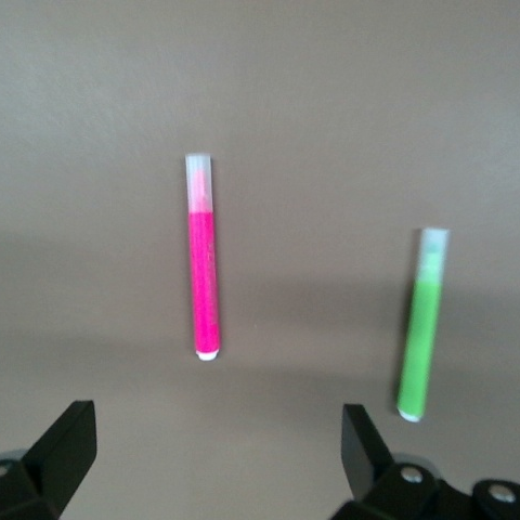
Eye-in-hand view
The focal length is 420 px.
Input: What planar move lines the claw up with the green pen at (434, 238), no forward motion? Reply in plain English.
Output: For the TCP to aim directly at the green pen at (434, 238), the required in-plane correction is 131 millimetres right and 62 millimetres up.
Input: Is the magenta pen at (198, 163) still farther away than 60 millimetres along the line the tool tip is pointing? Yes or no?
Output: yes
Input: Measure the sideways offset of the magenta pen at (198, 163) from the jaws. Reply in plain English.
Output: The sideways correction needed to align the end effector with the magenta pen at (198, 163) is 20 millimetres left.
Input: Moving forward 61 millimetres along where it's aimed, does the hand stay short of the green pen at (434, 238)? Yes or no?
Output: yes
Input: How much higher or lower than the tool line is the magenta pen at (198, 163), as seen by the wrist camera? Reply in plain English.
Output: To line the gripper up with the magenta pen at (198, 163) in its own frame, it must move 109 millimetres up.
